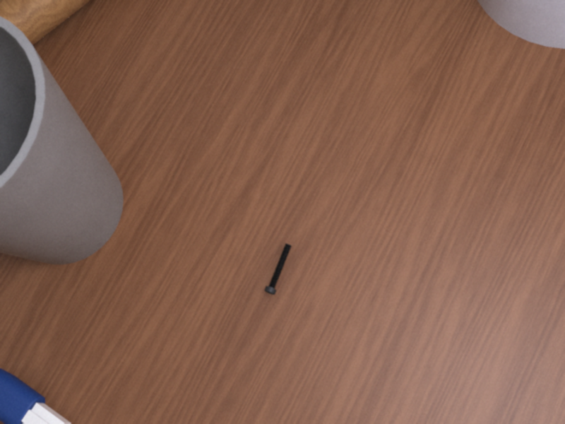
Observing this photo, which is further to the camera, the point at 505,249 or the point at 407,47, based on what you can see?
the point at 407,47

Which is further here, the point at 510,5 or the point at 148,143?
the point at 148,143

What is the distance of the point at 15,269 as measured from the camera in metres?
0.310

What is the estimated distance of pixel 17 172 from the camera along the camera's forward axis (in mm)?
213

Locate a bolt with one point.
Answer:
(278, 270)

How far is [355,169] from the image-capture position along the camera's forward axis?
0.990 ft

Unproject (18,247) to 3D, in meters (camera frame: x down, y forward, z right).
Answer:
(0.013, 0.260, -0.097)

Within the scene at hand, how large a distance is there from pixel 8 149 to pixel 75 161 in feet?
0.232

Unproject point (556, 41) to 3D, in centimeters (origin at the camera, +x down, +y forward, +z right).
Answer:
(-7.3, 30.0, 11.7)

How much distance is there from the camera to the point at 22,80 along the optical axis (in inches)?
10.44

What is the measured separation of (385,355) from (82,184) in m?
0.133

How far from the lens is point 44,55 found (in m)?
0.342

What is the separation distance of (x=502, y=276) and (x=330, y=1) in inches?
5.80

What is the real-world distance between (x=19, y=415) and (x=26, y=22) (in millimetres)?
173

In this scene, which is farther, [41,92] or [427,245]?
[427,245]

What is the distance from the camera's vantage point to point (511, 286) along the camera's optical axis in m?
0.278

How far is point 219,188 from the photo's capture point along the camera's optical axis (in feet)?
1.011

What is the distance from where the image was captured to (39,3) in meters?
0.323
